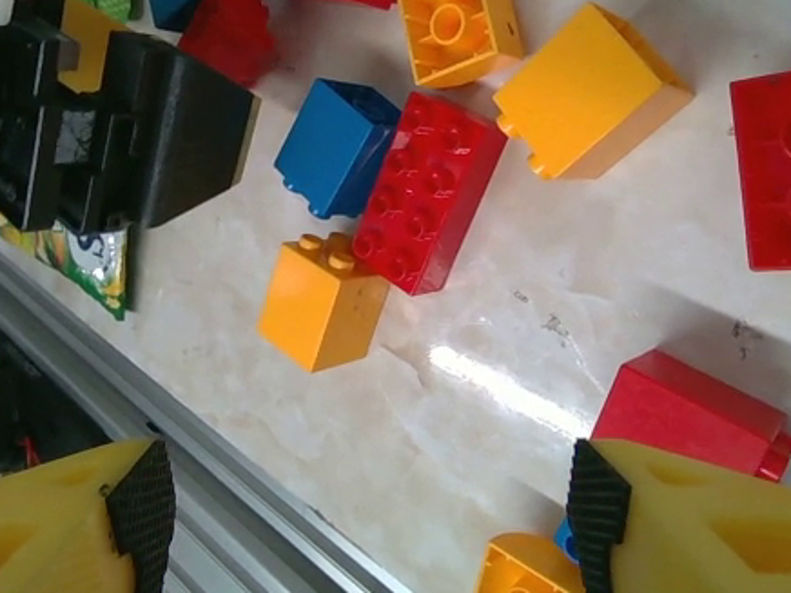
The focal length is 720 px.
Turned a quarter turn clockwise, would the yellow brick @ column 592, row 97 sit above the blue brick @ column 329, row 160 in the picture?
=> No
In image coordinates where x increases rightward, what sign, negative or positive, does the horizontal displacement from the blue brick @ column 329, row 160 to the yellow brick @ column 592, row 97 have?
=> Positive
